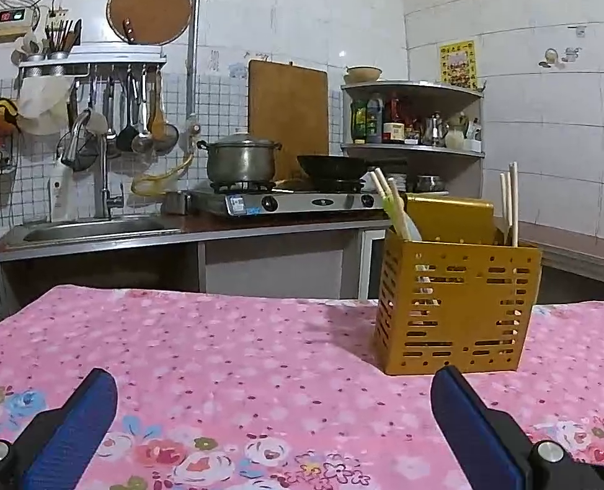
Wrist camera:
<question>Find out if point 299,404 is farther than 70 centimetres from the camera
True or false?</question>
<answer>False.</answer>
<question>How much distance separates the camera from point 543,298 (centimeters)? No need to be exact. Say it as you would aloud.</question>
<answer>One hundred nine centimetres.</answer>
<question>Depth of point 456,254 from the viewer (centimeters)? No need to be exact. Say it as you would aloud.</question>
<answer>Thirty-two centimetres.</answer>
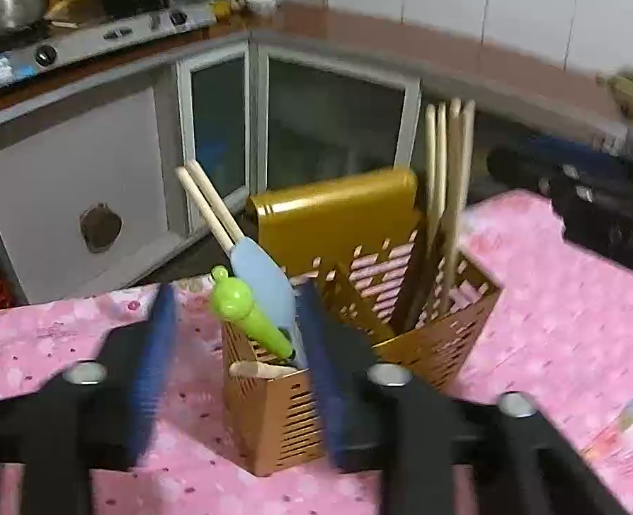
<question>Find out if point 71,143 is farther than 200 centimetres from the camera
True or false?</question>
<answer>False.</answer>
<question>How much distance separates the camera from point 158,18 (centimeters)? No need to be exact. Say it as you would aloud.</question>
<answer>Ninety-seven centimetres.</answer>
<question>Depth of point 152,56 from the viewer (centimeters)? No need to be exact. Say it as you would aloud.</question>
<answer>Ninety-four centimetres.</answer>
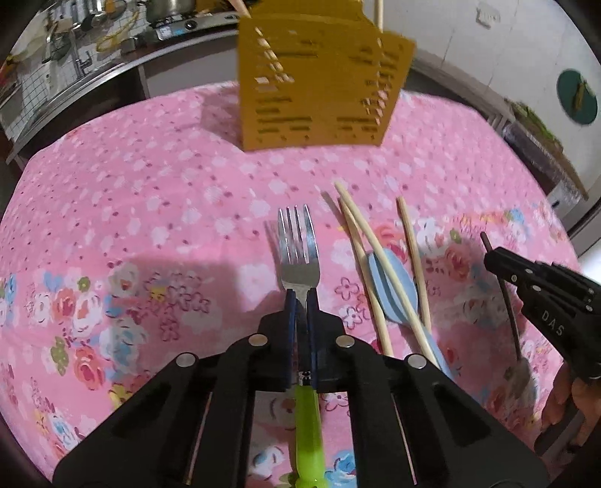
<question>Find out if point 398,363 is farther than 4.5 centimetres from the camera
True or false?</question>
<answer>True.</answer>
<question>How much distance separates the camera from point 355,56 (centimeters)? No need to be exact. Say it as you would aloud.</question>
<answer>Fourteen centimetres.</answer>
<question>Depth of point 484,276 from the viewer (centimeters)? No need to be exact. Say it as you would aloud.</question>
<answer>Sixteen centimetres.</answer>
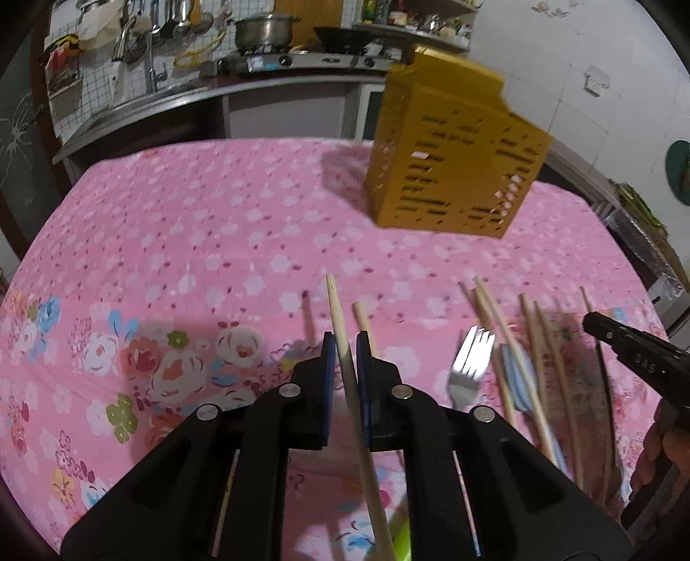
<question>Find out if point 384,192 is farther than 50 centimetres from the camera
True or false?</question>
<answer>False.</answer>
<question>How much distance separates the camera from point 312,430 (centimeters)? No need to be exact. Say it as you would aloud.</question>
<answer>Six centimetres.</answer>
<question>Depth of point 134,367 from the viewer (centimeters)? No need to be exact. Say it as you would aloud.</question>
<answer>Twelve centimetres.</answer>
